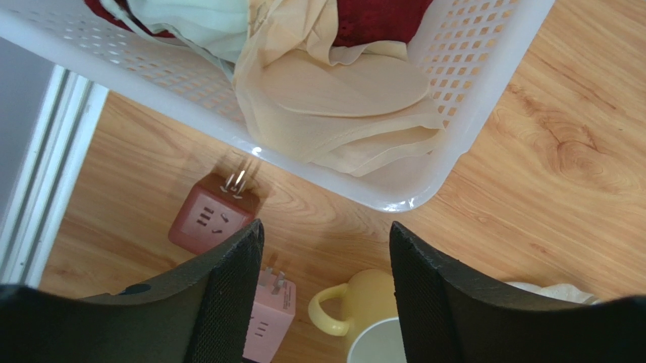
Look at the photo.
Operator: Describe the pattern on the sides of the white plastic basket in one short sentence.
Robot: The sides have rows of small holes forming a grid.
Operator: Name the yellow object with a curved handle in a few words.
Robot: A yellow mug
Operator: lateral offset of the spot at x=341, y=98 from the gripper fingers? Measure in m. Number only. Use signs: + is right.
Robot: 0.009
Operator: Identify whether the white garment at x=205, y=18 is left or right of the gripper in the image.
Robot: left
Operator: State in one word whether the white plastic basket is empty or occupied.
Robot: Occupied
